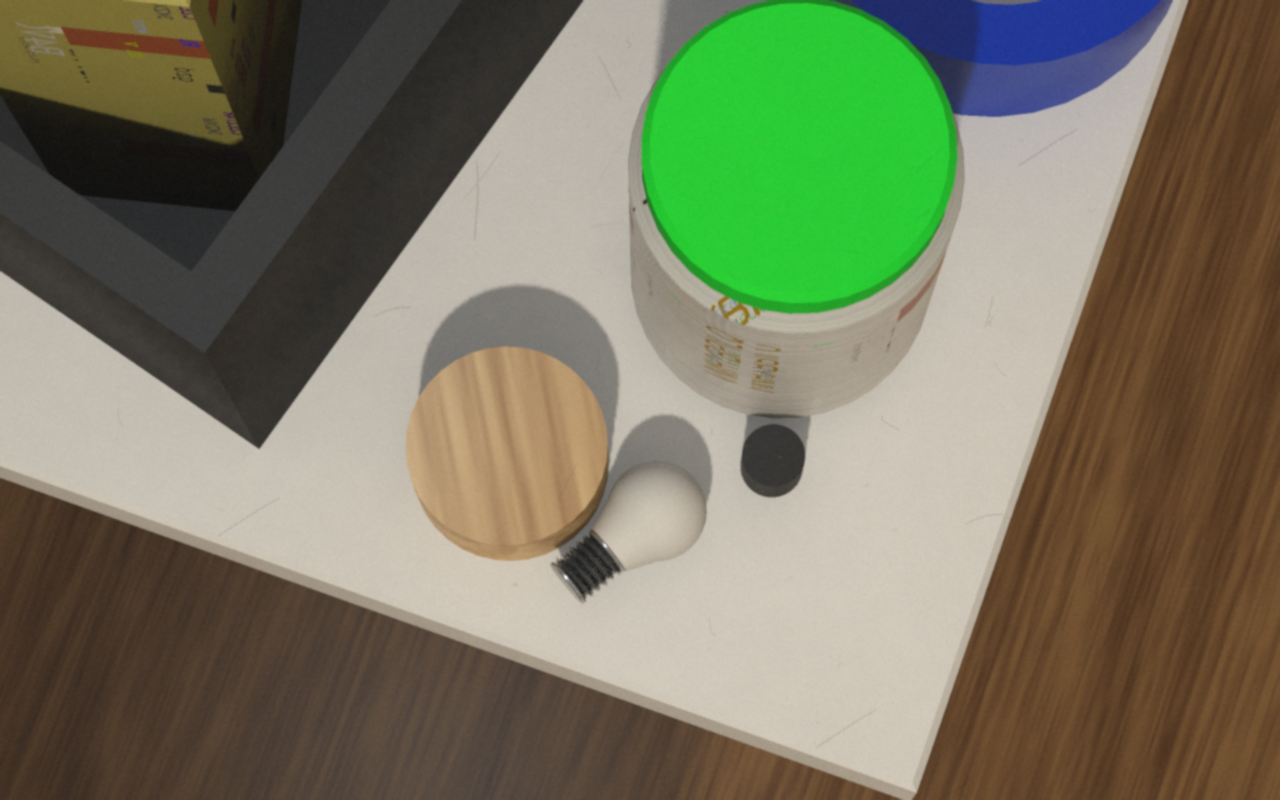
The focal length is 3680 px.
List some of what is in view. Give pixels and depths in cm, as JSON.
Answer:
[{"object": "jar", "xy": [791, 206], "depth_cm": 84.1}, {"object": "cap", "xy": [772, 460], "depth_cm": 94.3}]

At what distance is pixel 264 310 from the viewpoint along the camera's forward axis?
87.1 cm

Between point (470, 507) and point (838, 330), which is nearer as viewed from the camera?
point (838, 330)

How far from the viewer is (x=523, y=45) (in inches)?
37.45

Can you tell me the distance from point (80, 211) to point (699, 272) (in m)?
0.14

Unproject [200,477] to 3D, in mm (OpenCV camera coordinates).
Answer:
(-115, 20, 960)

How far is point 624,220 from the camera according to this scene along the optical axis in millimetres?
973

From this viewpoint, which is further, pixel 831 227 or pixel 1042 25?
pixel 1042 25

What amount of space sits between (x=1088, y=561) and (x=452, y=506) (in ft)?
3.16

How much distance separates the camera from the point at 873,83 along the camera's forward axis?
84.7 centimetres

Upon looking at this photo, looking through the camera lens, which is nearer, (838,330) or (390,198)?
(838,330)

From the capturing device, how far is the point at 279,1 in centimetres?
93.6

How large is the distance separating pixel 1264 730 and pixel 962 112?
3.025ft

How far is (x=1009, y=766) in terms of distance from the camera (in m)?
1.83

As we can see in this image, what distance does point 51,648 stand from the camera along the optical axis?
1.85 metres

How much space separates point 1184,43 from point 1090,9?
0.99 m

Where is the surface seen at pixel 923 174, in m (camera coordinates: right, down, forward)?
(0.065, -0.052, 0.843)

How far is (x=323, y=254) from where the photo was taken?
89.1 centimetres
